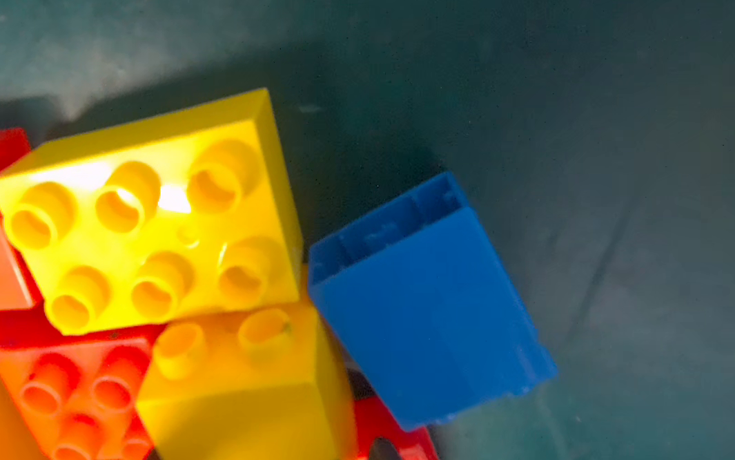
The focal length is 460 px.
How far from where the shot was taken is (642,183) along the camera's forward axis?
0.103 metres

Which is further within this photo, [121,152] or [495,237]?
[495,237]

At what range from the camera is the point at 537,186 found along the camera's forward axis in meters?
0.101

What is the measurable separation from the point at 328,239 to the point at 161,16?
0.049 metres

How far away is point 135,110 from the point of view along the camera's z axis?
0.084 meters

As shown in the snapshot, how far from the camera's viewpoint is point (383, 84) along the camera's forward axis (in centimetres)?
8.8

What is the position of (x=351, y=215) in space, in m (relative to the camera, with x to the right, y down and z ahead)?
(-0.004, -0.003, 0.099)

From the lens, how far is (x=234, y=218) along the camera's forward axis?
7.4 cm

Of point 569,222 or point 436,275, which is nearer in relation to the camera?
point 436,275

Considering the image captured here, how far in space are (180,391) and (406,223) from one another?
1.89 inches

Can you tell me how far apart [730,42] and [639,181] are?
0.024 metres

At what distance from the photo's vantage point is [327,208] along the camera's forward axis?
0.319 feet

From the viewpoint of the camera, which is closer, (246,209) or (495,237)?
(246,209)

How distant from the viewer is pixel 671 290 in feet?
0.374

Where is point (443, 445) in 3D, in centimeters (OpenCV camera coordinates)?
(1.8, 5.2, 12.9)

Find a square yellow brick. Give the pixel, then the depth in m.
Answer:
[256, 444], 0.080 m

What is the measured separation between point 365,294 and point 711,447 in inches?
4.02

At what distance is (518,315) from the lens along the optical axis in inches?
3.49
